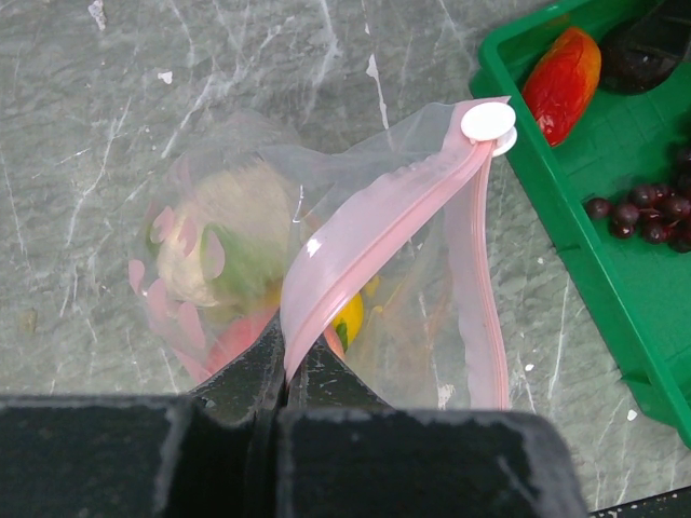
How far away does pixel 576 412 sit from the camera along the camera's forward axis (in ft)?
1.375

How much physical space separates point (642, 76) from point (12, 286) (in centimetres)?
54.6

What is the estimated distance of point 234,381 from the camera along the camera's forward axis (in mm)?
86

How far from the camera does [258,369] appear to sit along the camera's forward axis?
0.093 meters

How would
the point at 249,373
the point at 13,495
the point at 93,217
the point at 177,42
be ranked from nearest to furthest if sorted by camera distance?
1. the point at 13,495
2. the point at 249,373
3. the point at 93,217
4. the point at 177,42

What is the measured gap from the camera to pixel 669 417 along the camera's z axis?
383 millimetres

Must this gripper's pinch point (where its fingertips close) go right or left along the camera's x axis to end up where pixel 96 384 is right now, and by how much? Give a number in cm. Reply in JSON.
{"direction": "left", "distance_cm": 17.9}

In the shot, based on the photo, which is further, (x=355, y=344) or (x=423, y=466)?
(x=355, y=344)

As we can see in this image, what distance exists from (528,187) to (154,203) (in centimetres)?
31.7

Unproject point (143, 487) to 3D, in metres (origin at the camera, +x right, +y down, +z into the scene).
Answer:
(-0.013, 0.015, 0.030)

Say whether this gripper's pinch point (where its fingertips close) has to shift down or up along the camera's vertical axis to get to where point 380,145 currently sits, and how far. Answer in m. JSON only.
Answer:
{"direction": "up", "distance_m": 0.116}

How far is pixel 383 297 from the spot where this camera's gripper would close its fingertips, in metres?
0.254

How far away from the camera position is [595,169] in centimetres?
44.0

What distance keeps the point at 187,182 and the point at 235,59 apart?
0.117m

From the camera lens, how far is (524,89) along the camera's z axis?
0.406m

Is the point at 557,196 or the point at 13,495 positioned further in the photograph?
the point at 557,196

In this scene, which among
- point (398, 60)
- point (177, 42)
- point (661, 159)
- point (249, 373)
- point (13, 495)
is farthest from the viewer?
point (661, 159)

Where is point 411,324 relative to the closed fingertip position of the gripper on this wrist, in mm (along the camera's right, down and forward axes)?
(71, 37, 251)

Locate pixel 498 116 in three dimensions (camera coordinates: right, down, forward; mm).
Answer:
(45, -42, 141)

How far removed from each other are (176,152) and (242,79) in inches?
3.33

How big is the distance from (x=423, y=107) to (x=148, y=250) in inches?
10.36

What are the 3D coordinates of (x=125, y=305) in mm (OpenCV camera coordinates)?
(-175, 37, 359)

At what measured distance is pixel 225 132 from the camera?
385mm

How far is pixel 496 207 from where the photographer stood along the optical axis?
423 millimetres

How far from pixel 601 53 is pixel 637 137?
8.6cm

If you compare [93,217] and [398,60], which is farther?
[398,60]

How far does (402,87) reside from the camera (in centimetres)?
41.8
